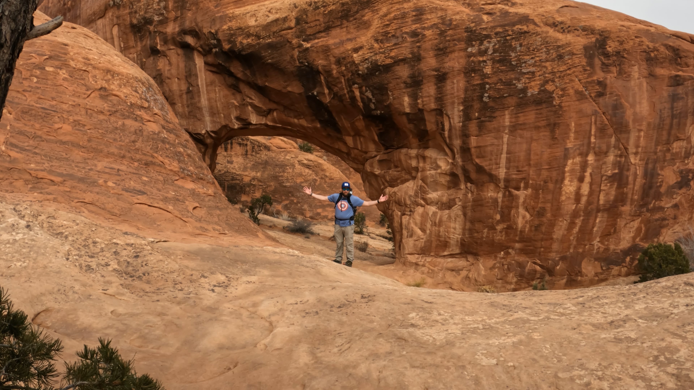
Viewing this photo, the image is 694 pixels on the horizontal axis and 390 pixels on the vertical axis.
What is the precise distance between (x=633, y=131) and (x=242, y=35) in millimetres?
8265

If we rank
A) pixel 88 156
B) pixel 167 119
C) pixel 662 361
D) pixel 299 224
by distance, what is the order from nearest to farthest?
pixel 662 361 → pixel 88 156 → pixel 167 119 → pixel 299 224

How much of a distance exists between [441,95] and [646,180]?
410cm

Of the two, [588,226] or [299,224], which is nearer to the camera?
[588,226]

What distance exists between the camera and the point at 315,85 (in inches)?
447

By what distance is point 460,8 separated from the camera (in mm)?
10133

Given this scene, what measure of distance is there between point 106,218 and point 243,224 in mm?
2339

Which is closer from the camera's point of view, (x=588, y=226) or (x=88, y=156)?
(x=88, y=156)

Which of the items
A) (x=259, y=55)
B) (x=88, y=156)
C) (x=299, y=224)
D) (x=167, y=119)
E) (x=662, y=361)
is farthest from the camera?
(x=299, y=224)

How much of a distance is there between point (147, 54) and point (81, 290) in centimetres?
1010

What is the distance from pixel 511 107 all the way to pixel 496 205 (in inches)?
75.7

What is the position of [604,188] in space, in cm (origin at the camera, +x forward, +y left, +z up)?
(947, -477, 11)

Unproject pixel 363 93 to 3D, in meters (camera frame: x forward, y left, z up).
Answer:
(10.91, -0.35, 2.16)

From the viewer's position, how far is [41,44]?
315 inches

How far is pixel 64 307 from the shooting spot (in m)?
4.00

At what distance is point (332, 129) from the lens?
40.0 feet

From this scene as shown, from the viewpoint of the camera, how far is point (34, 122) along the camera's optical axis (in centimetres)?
705

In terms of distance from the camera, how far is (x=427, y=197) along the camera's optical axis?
10953 millimetres

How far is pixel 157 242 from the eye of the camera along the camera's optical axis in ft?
18.7

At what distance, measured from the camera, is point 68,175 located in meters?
6.68

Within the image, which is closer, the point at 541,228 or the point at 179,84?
the point at 541,228

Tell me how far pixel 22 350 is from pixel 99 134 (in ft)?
19.7

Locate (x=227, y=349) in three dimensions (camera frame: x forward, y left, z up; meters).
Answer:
(3.67, 0.86, -1.11)
